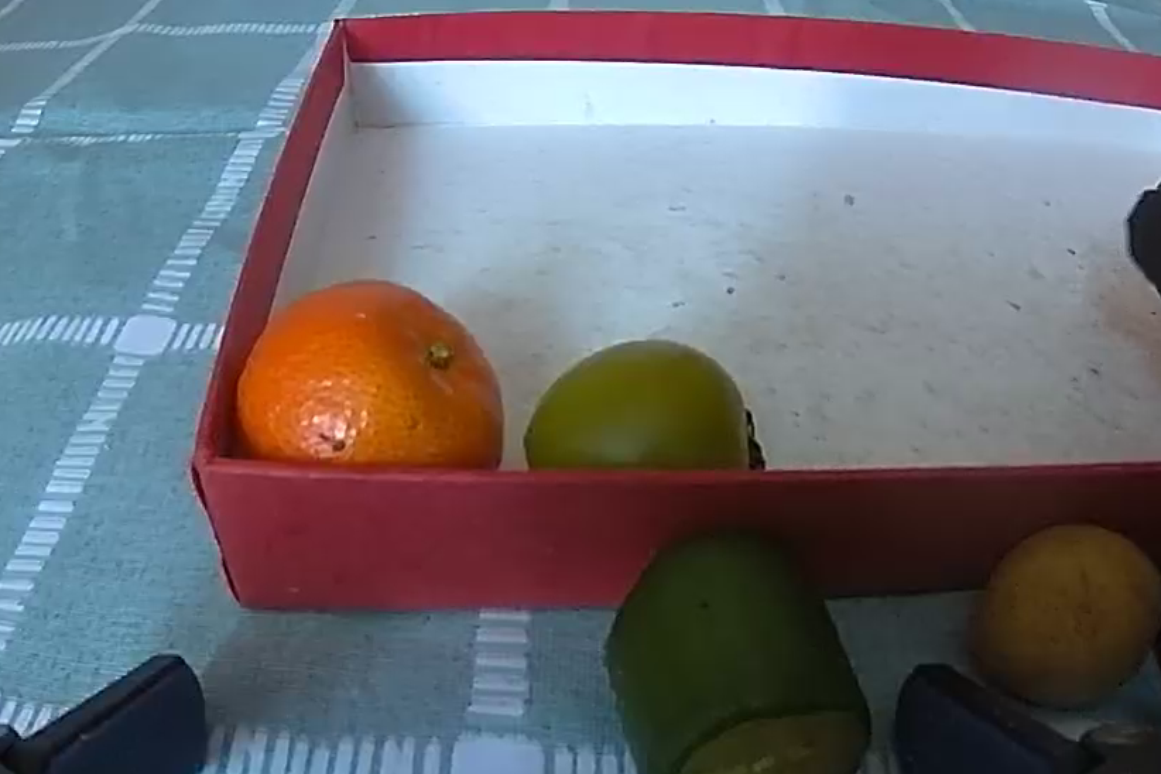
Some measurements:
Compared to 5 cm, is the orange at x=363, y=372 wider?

No

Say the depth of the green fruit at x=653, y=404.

15.8 cm

